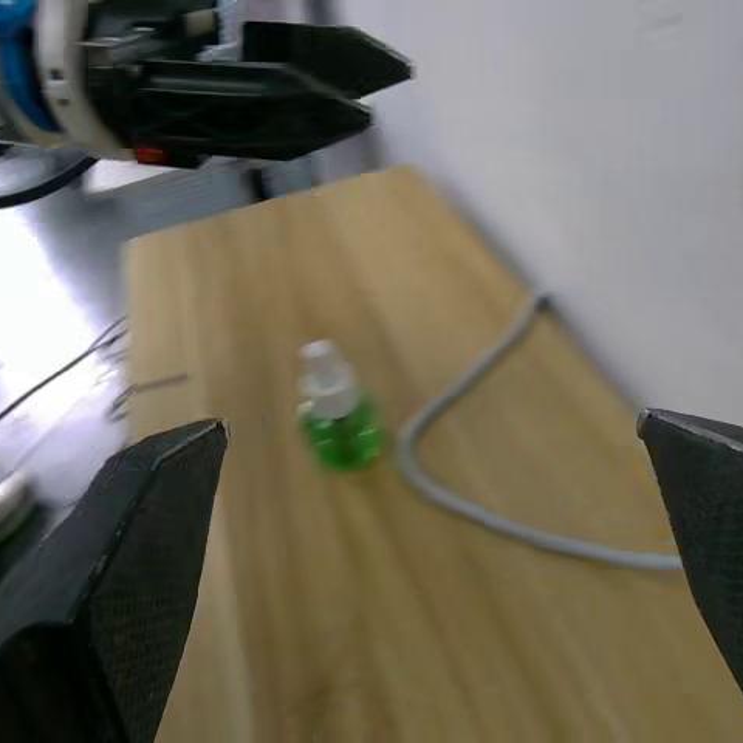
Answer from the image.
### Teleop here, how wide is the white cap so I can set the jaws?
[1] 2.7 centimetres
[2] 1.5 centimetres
[1]

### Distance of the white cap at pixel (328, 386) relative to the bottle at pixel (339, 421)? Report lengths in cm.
2.5 centimetres.

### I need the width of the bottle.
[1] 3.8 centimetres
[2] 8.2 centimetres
[1]

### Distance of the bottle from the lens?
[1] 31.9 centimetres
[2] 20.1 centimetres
[1]

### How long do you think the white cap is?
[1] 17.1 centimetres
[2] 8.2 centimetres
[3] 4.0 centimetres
[3]

